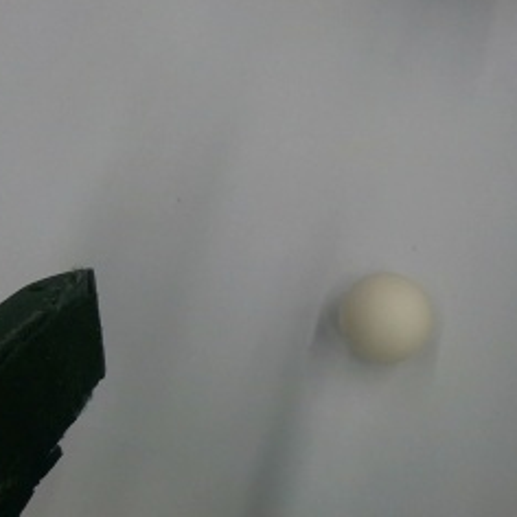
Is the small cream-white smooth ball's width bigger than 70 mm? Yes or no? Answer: no
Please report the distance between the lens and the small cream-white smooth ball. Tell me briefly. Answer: About 199 mm.
